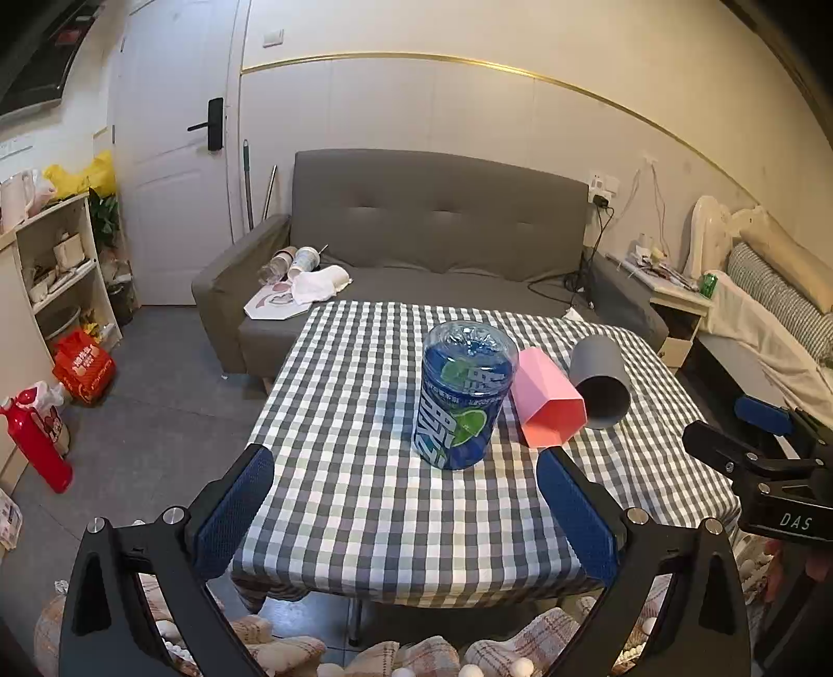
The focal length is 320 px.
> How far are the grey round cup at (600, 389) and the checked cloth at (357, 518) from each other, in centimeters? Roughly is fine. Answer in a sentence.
From the grey round cup at (600, 389) to the checked cloth at (357, 518) it is 30 cm.
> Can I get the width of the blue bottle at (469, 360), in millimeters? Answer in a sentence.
Edge to edge, the blue bottle at (469, 360) spans 59 mm.
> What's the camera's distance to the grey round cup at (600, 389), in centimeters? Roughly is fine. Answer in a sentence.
The depth of the grey round cup at (600, 389) is 33 cm.
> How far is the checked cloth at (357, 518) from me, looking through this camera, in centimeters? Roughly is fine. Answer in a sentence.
The camera sees the checked cloth at (357, 518) at a depth of 21 cm.
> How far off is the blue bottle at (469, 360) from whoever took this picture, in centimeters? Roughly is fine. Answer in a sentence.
Measured from the camera, the blue bottle at (469, 360) is 21 cm away.
